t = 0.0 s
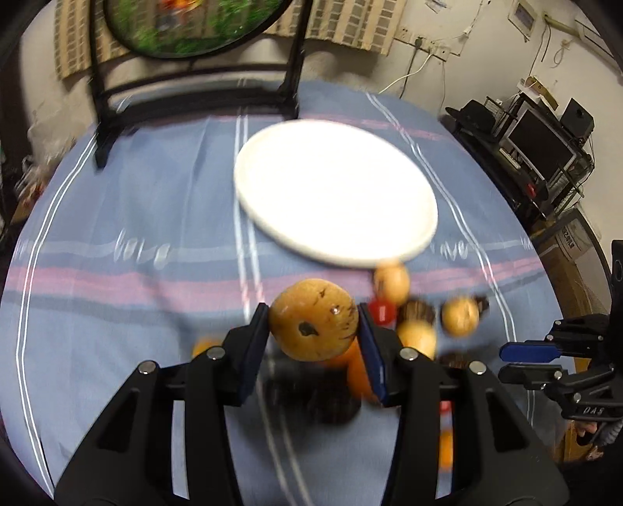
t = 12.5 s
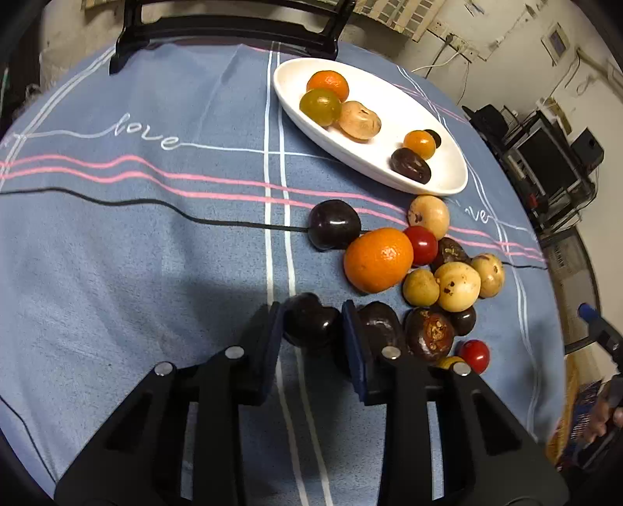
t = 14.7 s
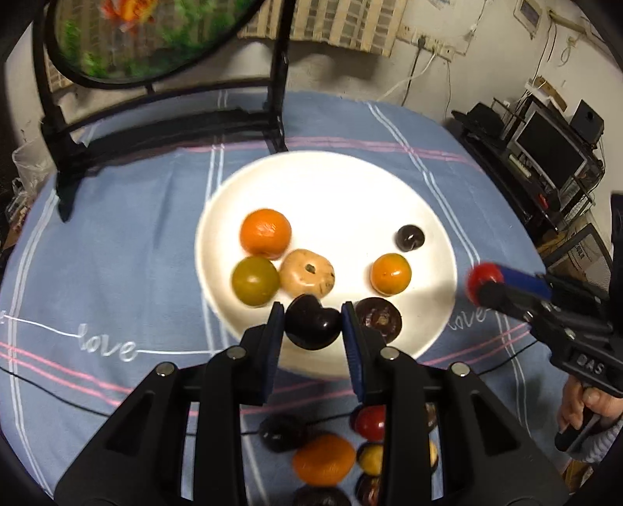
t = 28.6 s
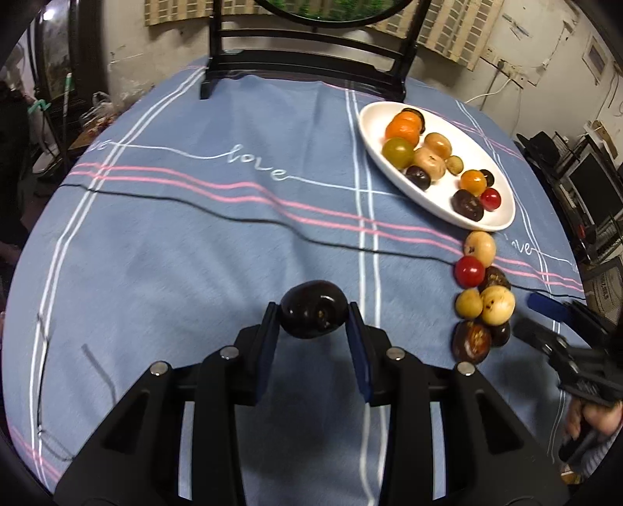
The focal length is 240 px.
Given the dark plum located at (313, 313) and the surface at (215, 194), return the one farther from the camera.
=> the surface at (215, 194)
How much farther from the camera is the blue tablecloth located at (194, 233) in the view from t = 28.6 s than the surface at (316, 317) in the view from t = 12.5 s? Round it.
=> 6 centimetres
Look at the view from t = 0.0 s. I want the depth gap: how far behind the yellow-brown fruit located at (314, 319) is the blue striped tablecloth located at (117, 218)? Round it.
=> 11 centimetres
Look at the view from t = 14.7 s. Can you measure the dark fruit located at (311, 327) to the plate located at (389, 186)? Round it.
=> 23 centimetres
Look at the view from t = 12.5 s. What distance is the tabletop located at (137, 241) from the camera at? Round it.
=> 11 centimetres
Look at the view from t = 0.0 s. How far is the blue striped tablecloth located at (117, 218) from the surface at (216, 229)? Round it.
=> 13 centimetres
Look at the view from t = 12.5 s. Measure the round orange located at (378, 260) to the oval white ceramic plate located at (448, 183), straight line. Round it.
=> 17 centimetres
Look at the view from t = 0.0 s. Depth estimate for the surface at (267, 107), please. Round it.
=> 41 centimetres
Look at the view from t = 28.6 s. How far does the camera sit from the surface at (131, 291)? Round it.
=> 15 centimetres
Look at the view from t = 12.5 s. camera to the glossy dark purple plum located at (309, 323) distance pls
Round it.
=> 12 centimetres
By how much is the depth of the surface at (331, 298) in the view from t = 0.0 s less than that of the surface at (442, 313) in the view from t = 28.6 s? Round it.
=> 8 centimetres
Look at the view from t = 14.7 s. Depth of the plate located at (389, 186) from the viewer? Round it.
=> 28 centimetres
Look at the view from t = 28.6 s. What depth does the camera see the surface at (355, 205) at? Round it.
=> 23 centimetres
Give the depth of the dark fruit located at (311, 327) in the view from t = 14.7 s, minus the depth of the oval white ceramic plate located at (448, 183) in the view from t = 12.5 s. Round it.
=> -12 centimetres
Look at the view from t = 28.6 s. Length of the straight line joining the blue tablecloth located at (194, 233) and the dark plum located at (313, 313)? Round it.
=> 13 centimetres
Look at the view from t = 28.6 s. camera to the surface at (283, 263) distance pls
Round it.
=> 18 centimetres
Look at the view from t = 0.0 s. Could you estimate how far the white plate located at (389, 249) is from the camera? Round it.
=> 24 centimetres
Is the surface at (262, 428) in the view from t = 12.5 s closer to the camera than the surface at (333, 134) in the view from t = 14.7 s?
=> yes
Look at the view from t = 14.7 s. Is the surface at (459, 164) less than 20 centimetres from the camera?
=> no
